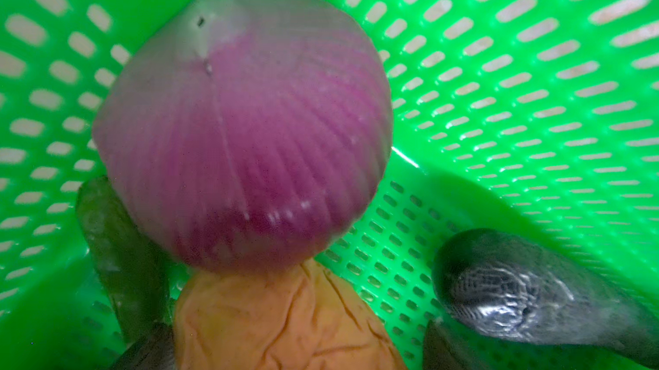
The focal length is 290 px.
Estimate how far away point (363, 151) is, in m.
0.06
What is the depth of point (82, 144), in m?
0.08
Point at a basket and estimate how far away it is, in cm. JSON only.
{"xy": [551, 106], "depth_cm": 8.0}
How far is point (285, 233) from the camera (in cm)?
6.0
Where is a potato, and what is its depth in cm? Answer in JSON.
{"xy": [293, 359], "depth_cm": 6.9}
